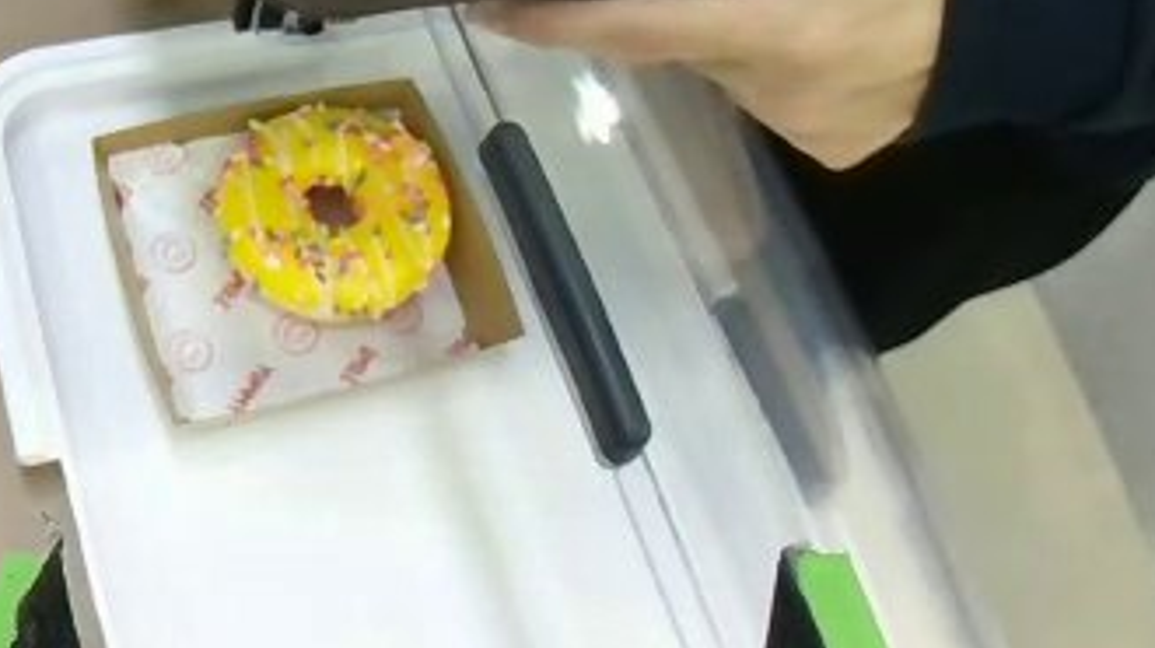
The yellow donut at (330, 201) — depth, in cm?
50.6 cm
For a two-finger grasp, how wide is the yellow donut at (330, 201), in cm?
9.3 cm
